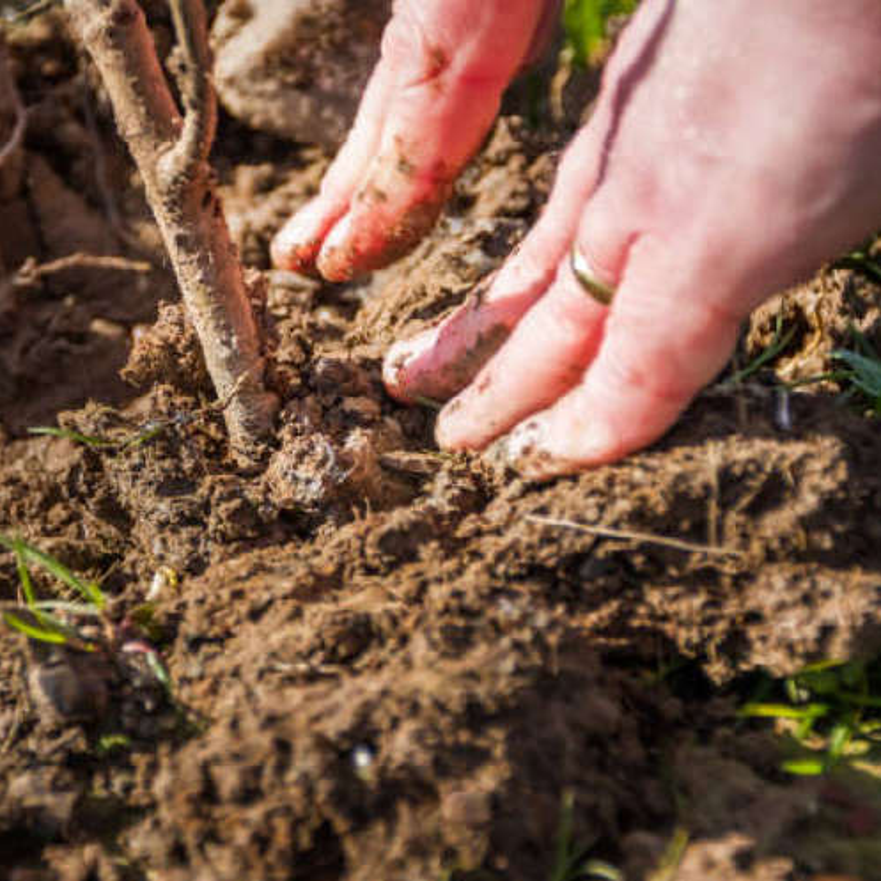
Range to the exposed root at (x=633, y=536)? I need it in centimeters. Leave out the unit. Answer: 31.6
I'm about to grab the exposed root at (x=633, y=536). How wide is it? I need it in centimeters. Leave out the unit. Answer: 0.2
